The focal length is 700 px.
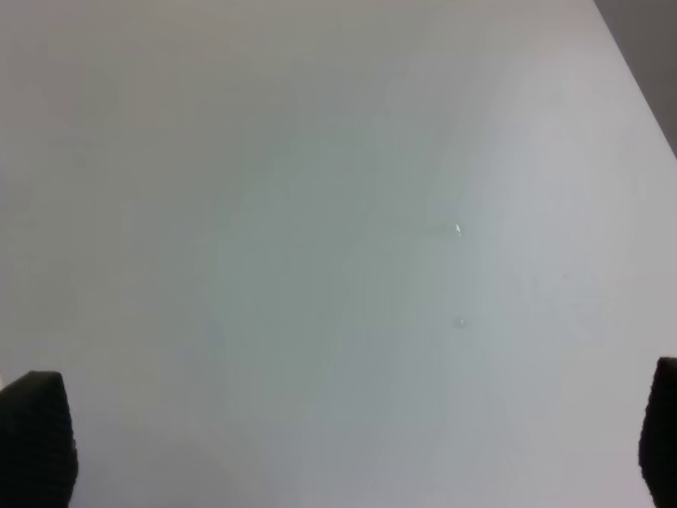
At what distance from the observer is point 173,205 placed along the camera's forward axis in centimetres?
43.3

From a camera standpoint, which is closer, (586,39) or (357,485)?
(357,485)

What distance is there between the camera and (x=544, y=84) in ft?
1.73

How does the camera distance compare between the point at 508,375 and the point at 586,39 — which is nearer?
the point at 508,375

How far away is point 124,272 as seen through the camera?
0.40 m

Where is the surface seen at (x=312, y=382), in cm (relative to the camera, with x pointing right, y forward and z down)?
(-1.3, 36.4, 6.7)

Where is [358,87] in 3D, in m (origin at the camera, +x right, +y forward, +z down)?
(0.015, 0.513, -0.122)

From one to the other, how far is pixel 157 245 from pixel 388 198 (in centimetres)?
14.6

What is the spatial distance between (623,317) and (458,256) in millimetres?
99

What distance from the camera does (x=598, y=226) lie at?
0.44 meters

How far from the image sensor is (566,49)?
55.7 centimetres

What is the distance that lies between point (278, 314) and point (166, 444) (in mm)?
91

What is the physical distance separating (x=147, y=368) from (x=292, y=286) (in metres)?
0.09

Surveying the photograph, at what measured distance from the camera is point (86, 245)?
1.346ft

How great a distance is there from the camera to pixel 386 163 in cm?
46.7

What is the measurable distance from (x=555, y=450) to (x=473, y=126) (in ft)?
0.78

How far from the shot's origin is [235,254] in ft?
1.35

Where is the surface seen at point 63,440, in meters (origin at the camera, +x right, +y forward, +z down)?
(-0.045, 0.115, 0.030)

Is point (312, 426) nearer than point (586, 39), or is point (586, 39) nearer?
point (312, 426)

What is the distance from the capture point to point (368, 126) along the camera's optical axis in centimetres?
48.8

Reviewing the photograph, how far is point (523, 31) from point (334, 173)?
0.743 feet
